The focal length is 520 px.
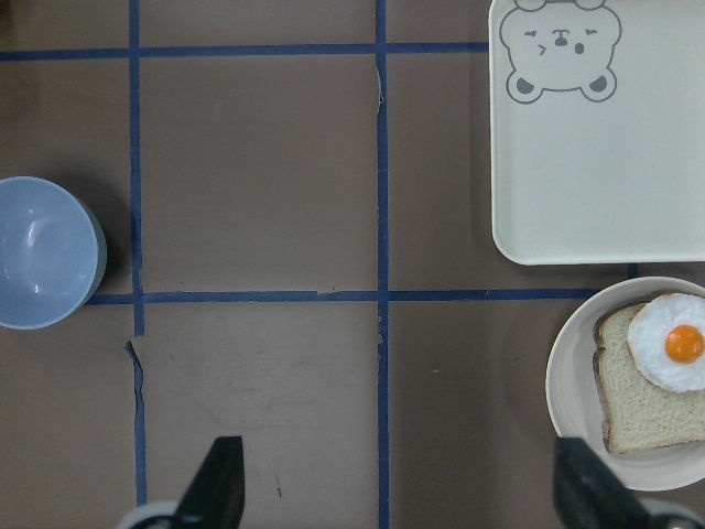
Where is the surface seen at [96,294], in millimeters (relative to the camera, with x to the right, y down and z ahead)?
(-259, 28, 502)

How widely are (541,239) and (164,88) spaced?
38.5cm

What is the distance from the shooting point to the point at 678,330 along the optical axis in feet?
1.449

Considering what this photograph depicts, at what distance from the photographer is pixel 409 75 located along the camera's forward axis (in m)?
0.481

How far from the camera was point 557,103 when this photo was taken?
478 millimetres

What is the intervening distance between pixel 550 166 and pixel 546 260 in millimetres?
88

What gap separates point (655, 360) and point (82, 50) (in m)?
0.596

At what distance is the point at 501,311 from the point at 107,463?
41.9 cm

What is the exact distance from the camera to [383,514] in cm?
51.2

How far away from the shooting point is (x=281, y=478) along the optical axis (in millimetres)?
510

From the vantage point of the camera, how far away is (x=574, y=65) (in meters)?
0.475

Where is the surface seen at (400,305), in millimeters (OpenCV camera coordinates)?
(37, 39, 495)

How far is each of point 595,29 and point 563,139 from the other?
0.339 feet

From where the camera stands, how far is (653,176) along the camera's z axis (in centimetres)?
48.3

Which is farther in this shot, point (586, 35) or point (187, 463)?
point (187, 463)

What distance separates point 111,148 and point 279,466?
350mm

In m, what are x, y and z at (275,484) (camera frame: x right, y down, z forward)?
(-0.085, 0.217, 0.510)

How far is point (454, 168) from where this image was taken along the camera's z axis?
487 mm

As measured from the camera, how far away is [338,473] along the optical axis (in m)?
0.508
